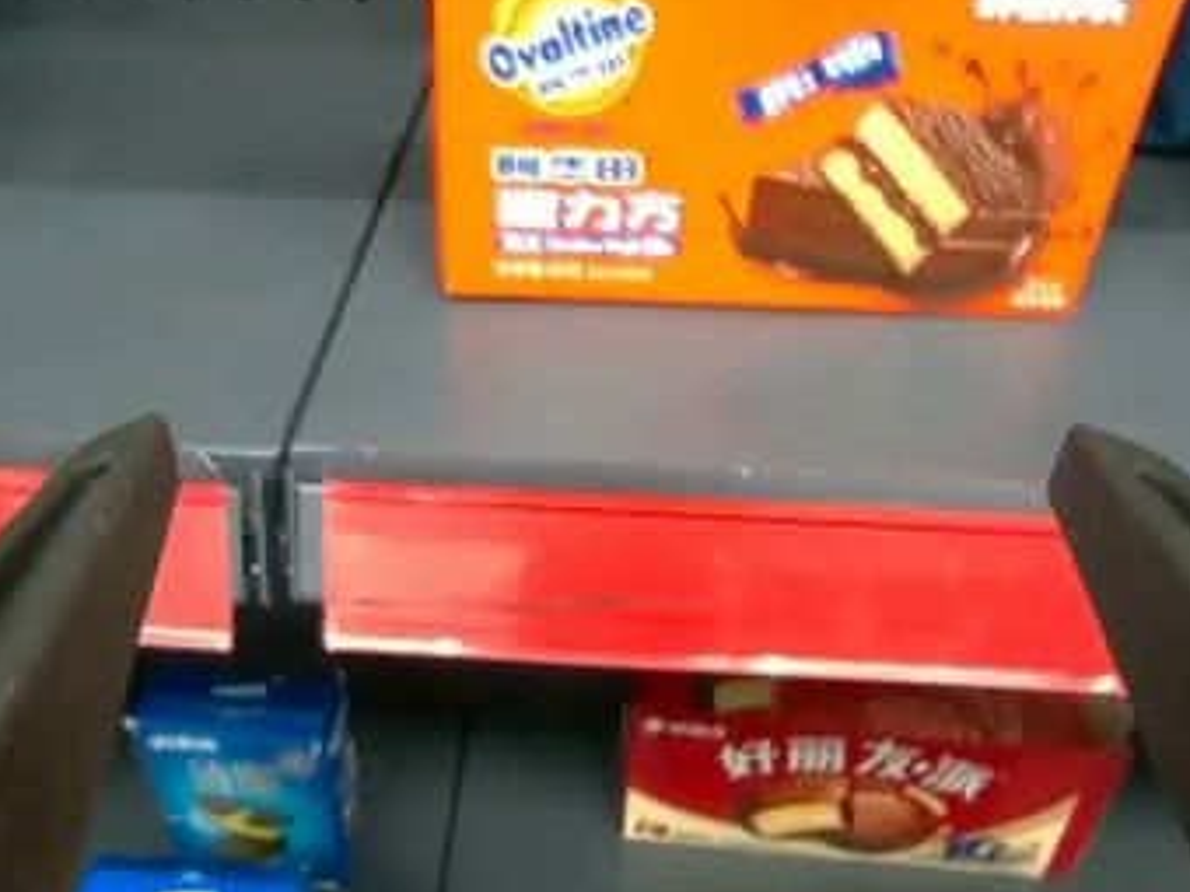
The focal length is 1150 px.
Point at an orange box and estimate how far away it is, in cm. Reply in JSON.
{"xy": [799, 78], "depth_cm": 29.1}
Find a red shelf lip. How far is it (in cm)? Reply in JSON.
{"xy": [481, 575], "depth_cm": 27.4}
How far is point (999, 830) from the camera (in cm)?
65.1
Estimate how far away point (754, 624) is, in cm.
27.6
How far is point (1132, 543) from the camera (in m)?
0.111
